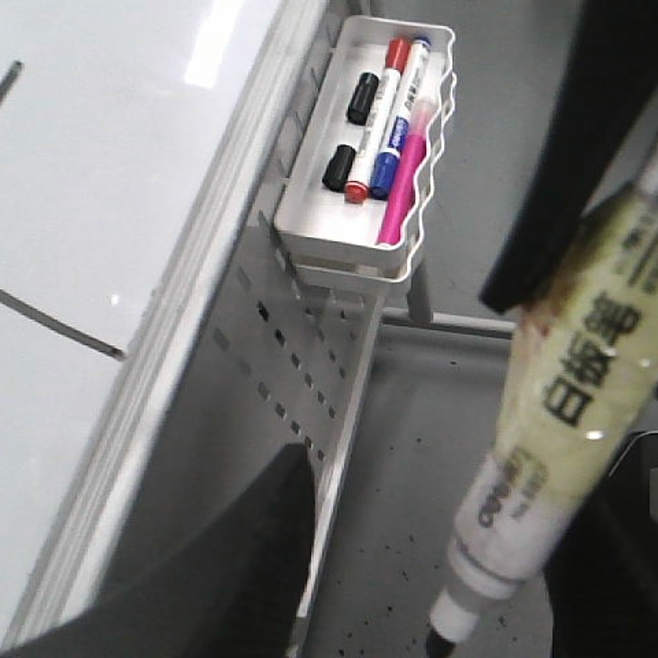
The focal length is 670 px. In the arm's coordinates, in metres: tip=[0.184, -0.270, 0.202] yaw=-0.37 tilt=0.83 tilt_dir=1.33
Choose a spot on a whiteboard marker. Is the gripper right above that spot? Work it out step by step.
Whiteboard marker: pixel (540, 494)
Spot straight below the gripper: (437, 511)
Offset right in the picture ≈ 0.019 m
Offset up in the picture ≈ 0.000 m
Picture right, in the arm's axes = (cos(yaw), sin(yaw)) = (cos(-0.37), sin(-0.37)) = (0.932, -0.362)
Picture up, in the arm's axes = (-sin(yaw), cos(yaw)) = (0.362, 0.932)
Move = offset right × picture right + offset up × picture up = 0.019 × (0.932, -0.362) + 0.000 × (0.362, 0.932) = (0.018, -0.007) m
New position = tip + move = (0.184, -0.270) + (0.018, -0.007) = (0.202, -0.277) m
Distance to move = √(0.018² + (-0.007)²) = 0.019 m
Lined up (within 0.02 m)? 0.019 < 0.02, so yes
